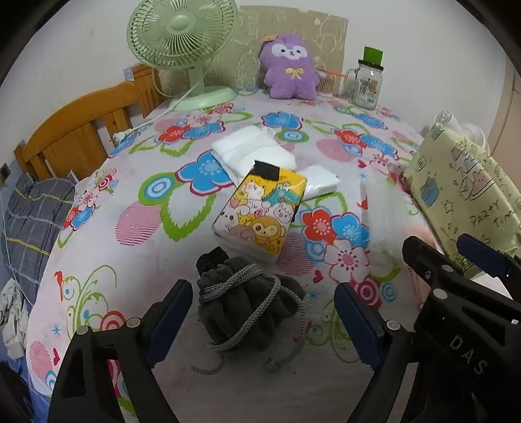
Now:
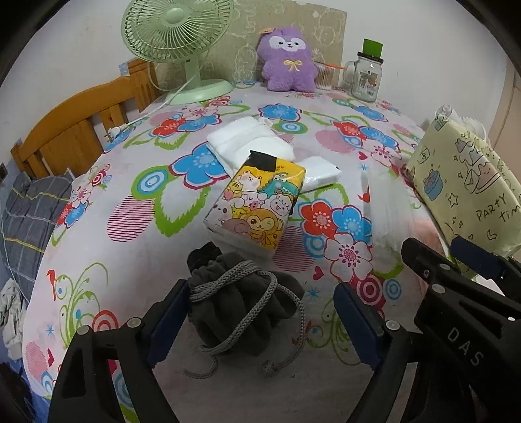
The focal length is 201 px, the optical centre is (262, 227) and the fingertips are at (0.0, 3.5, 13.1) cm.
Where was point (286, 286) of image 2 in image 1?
[289, 288]
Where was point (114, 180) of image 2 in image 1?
[120, 185]
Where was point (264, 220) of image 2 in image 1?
[268, 226]
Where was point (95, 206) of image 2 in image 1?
[103, 210]
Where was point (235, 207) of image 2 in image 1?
[241, 215]
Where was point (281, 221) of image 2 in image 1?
[284, 228]
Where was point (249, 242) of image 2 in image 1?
[254, 248]
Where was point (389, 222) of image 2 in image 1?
[386, 229]
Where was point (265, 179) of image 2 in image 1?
[269, 188]
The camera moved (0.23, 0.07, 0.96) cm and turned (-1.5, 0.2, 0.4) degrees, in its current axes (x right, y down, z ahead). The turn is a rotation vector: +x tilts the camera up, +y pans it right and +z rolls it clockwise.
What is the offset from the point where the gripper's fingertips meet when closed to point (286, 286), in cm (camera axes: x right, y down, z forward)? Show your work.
Same point in image 1: (289, 288)
Lens distortion: small
With the camera's turn undone = (289, 288) rotated by (1.5, -0.2, -0.4) degrees = (288, 282)
Shift in y = 282 − 286 = -4 px, too small to triangulate
Estimated depth ≈ 10.6 cm
Right of the camera = (x − centre x) × depth ÷ focal length = (286 − 262) × 10.6 ÷ 201 = 1.3 cm
Down from the camera = (y − centre y) × depth ÷ focal length = (286 − 227) × 10.6 ÷ 201 = 3.1 cm
From the fingertips = (right, down, depth) − fingertips = (1.3, 3.1, 10.6) − (0.0, 3.5, 13.1) = (1.3, -0.4, -2.5) cm
Between the fingers? yes
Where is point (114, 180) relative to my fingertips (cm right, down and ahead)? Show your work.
Same point in image 1: (120, 185)
Lens distortion: too large to triangulate
Estimated depth ≈ 19.8 cm
Right of the camera ≈ -18.9 cm
Down from the camera ≈ -6.0 cm
From the fingertips = (right, down, depth) − fingertips = (-18.9, -6.0, 19.8) − (0.0, 3.5, 13.1) = (-18.9, -9.5, 6.7) cm
Between the fingers? no
